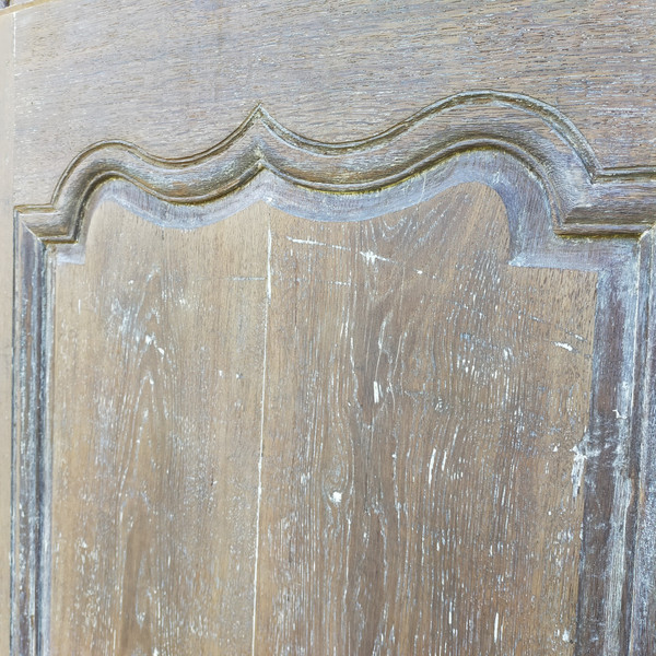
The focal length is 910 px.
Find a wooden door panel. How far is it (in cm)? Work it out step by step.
Location: (334, 395)
Edges: (19, 443), (635, 347)
Size in the image = √((635 − 19)² + (443 − 347)²) = 623 px
True size ≈ 40.0 cm
Depth = focal length × true size ÷ size in the image = 910 × 40.0 ÷ 623 = 58.4 cm
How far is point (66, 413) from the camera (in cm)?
67.7
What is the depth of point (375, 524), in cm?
57.5
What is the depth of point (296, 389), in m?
0.593
